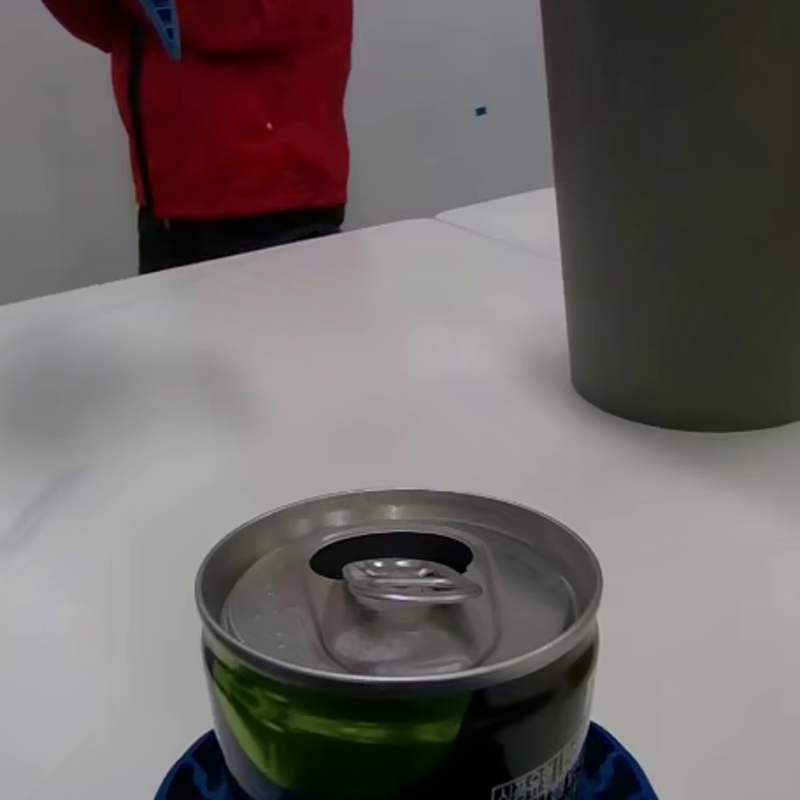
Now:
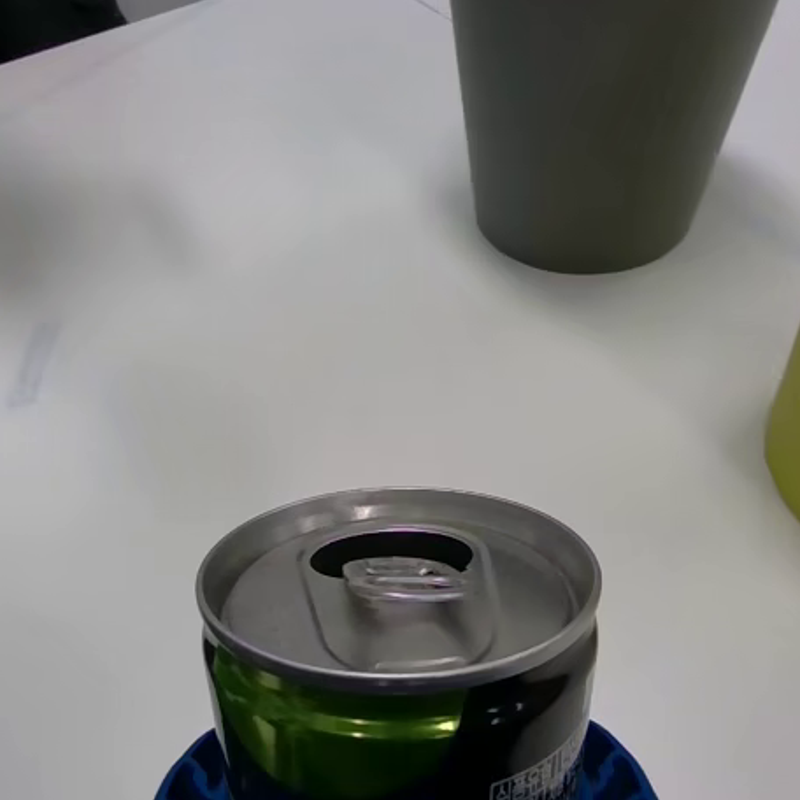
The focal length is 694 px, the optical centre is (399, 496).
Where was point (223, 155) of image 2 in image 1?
[293, 338]
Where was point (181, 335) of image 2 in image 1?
[218, 483]
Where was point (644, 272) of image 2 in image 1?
[788, 431]
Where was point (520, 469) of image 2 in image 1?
[676, 645]
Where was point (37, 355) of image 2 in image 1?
[44, 498]
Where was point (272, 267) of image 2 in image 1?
[335, 424]
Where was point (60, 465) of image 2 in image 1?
[27, 617]
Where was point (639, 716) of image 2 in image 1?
out of view
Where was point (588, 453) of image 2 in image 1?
[775, 627]
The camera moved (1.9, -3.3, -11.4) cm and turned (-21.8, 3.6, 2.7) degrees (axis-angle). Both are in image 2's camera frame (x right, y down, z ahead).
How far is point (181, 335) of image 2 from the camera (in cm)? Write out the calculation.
Match in image 1: (218, 483)
Lens distortion: small
Corrected for the turn = (218, 483) rotated by (21.8, -3.6, -2.7) degrees = (146, 211)
Disparity in y = 211 − 335 = -124 px
Pixels from centre = 211 − 496 = -285 px
Depth = (focal length × move down − pixels from centre × move ahead) / disparity = (694 × (-3.3) − (-285) × (-11.4)) / (-124) = (-2290.2 − 3249) / (-124) = -5539.2 / (-124) = 44.7 cm
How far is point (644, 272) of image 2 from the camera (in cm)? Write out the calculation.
Match in image 1: (788, 431)
Lens distortion: small
Corrected for the turn = (788, 431) rotated by (21.8, -3.6, -2.7) degrees = (765, 128)
Disparity in y = 128 − 272 = -144 px
Pixels from centre = 128 − 496 = -368 px
Depth = (focal length × move down − pixels from centre × move ahead) / disparity = (694 × (-3.3) − (-368) × (-11.4)) / (-144) = (-2290.2 − 4195.2) / (-144) = -6485.4 / (-144) = 45.0 cm
